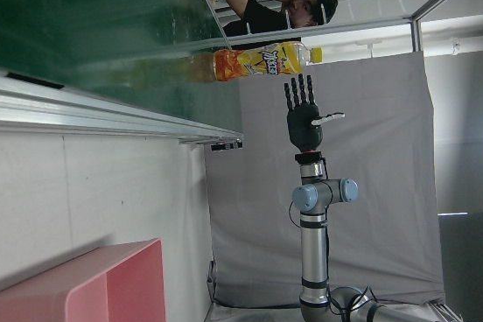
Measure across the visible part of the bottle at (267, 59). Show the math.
True span ≈ 6.6 cm
Opposite edges: (266, 45), (268, 74)
Apparent span = √((268 − 266)² + (74 − 45)²) = 29 px
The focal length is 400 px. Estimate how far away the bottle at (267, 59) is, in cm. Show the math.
Distance = focal length × true span / apparent span = 400 × 6.6 / 29 = 91.0 cm
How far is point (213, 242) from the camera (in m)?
1.76
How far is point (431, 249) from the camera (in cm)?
161.9
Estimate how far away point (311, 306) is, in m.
1.22
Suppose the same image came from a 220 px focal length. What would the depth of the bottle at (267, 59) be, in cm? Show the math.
Distance = focal length × true span / apparent span = 220 × 6.6 / 29 = 50.1 cm
